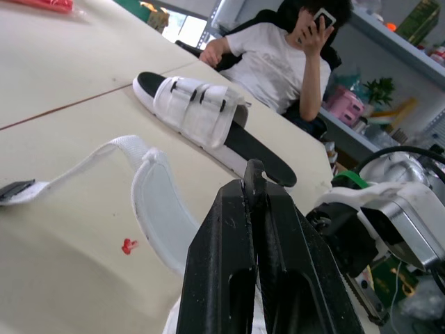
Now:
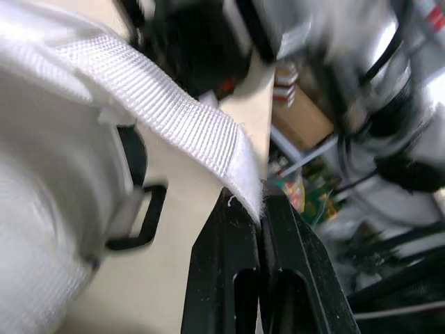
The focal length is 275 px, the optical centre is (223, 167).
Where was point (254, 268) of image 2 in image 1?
on the gripper
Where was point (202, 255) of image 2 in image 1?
on the gripper
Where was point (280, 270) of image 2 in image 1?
on the gripper
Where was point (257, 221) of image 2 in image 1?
on the gripper
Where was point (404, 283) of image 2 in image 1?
out of view
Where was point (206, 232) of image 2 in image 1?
on the gripper
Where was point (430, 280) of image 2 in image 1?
out of view
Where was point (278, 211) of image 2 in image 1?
on the gripper
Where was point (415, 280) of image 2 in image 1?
out of view
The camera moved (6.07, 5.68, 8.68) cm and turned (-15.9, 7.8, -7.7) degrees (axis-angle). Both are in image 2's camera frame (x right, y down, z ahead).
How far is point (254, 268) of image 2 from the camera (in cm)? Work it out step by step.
Same point in image 1: it moves with the camera, so can't triangulate
Estimated depth ≈ 5.8 cm
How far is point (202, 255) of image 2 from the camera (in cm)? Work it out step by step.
Same point in image 1: it moves with the camera, so can't triangulate
Estimated depth ≈ 6.2 cm
